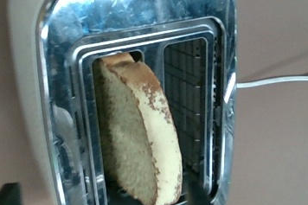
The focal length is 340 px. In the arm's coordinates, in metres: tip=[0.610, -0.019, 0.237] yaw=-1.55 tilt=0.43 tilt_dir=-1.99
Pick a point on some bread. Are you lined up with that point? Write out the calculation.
Bread: at (137, 131)
Going straight down, the gripper lands at: (71, 137)
Gap right in the image ≈ 0.031 m
Gap up in the image ≈ 0.013 m
Image right, in the arm's axes = (cos(yaw), sin(yaw)) = (cos(-1.55), sin(-1.55)) = (0.021, -1.000)
Image up, in the arm's axes = (-sin(yaw), cos(yaw)) = (1.000, 0.021)
Move = gap right × image right + gap up × image up = 0.031 × (0.021, -1.000) + 0.013 × (1.000, 0.021) = (0.014, -0.031) m
Target = tip + move = (0.610, -0.019) + (0.014, -0.031) = (0.624, -0.050) m
Length of the move = √(0.014² + (-0.031)²) = 0.034 m
Lined up (within 0.02 m)? 0.034 ≥ 0.02, so no
